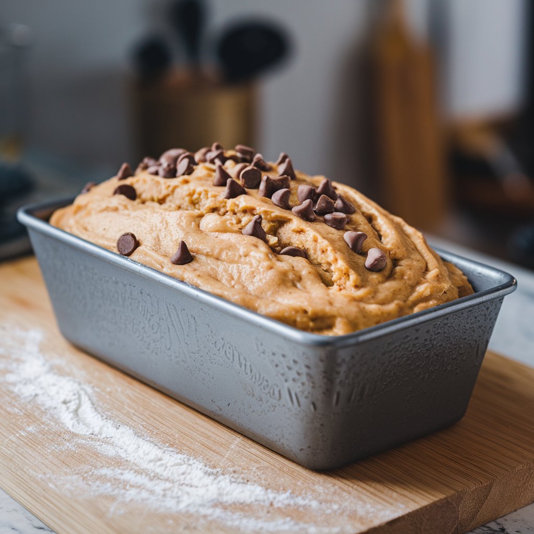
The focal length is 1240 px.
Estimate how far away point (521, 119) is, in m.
1.77
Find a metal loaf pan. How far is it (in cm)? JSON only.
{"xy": [268, 352], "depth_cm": 55.3}
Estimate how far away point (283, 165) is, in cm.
66.7
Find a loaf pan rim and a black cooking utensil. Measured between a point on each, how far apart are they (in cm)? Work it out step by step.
Loaf pan rim: pixel (256, 316), depth ≈ 54.4 cm
Black cooking utensil: pixel (251, 49), depth ≈ 125.5 cm
Difference in the image plane ≈ 24.3 cm
Depth difference = 125.5 - 54.4 = 71.1 cm
Total distance = sqrt(difference in the image plane^2 + depth difference^2) = sqrt(24.3^2 + 71.1^2) = 75.1 cm
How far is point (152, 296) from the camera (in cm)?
60.6
